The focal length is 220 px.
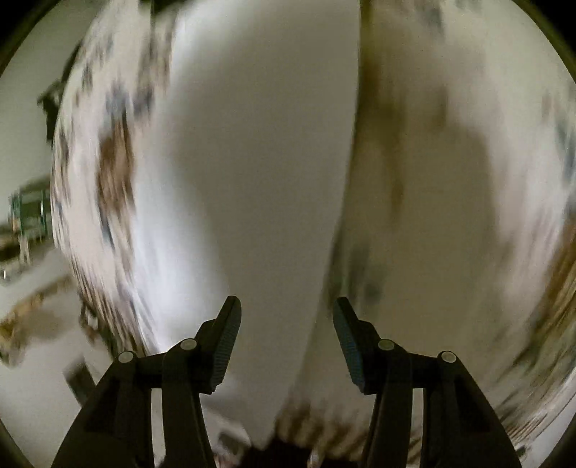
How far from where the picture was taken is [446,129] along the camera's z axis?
125 millimetres
